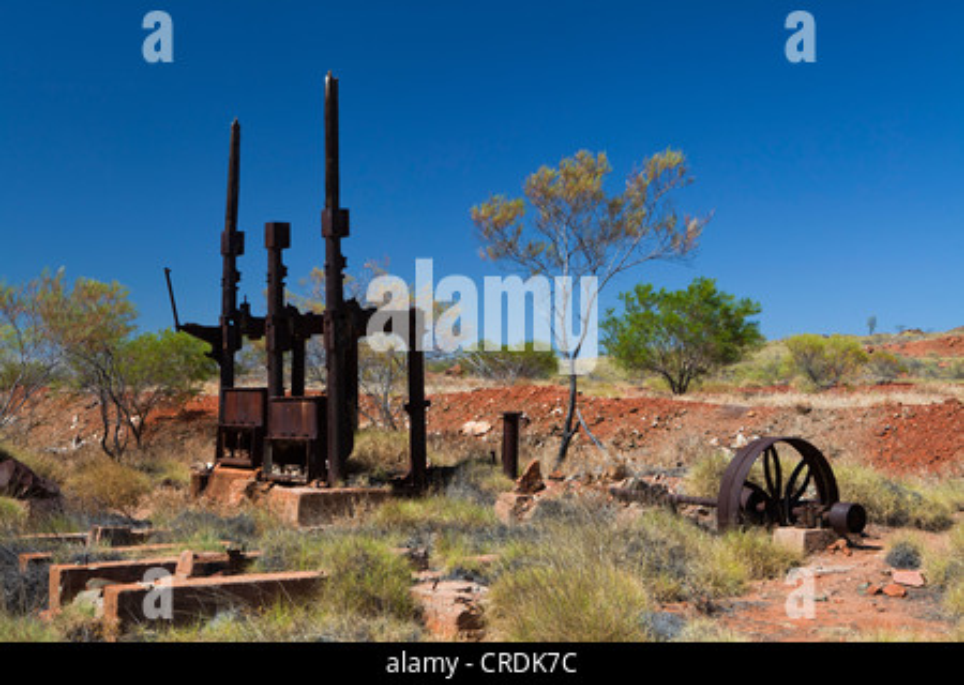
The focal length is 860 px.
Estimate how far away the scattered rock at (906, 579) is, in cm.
803.1
